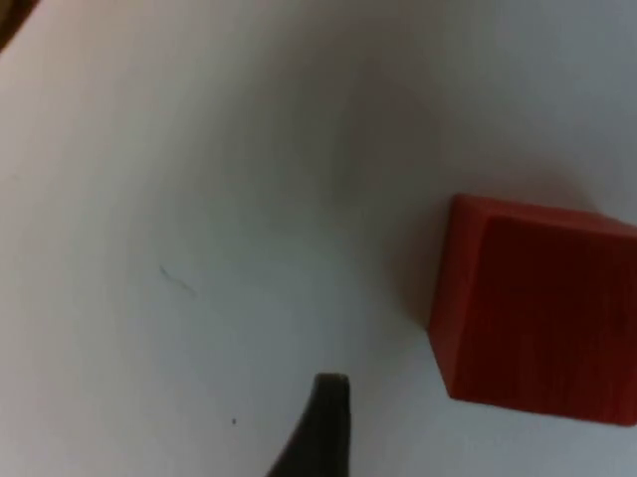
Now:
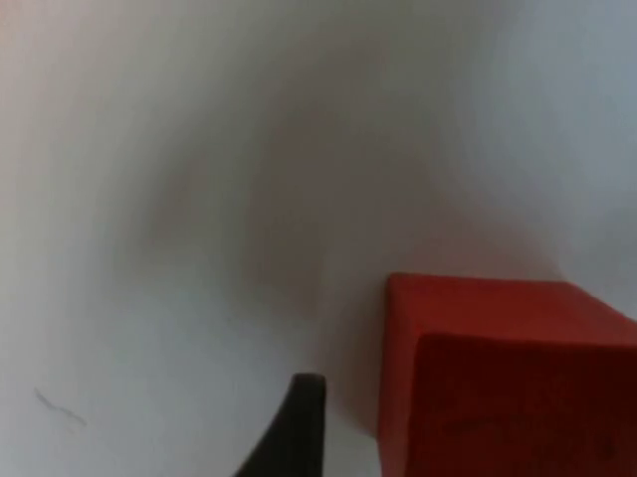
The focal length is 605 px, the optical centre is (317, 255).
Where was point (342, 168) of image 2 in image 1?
[425, 103]
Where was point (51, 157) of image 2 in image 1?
[192, 75]
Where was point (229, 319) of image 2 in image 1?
[319, 220]
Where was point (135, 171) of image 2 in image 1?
[258, 92]
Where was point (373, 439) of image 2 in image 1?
[425, 331]
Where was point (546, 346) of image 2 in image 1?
[584, 233]
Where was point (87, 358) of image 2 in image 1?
[202, 241]
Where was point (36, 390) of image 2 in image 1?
[159, 263]
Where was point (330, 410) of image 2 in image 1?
[393, 303]
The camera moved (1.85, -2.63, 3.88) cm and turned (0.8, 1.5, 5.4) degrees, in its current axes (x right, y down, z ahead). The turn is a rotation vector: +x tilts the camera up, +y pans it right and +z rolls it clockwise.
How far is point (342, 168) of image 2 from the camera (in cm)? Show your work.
Same point in image 1: (425, 103)
Lens distortion: small
Without the rotation = (425, 103) rotated by (-0.8, -1.5, -5.4) degrees = (394, 104)
Shift in y = 104 - 168 = -64 px
Pixels from centre = 104 - 255 = -151 px
Depth = (focal length * move down - pixels from centre * move ahead) / shift = (605 * (-2.63) - (-151) * 3.88) / (-64) = (-1591.15 - (-585.88)) / (-64) = -1005.27 / (-64) = 15.7 cm
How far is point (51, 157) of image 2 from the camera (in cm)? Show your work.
Same point in image 1: (192, 75)
Lens distortion: small
Without the rotation = (192, 75) rotated by (-0.8, -1.5, -5.4) degrees = (160, 96)
Shift in x = 160 - 51 = 109 px
Pixels from centre = 160 - 317 = -157 px
Depth = (focal length * move right - pixels from centre * move ahead) / shift = (605 * 1.85 - (-157) * 3.88) / 109 = (1119.25 - (-609.16)) / 109 = 1728.41 / 109 = 15.9 cm
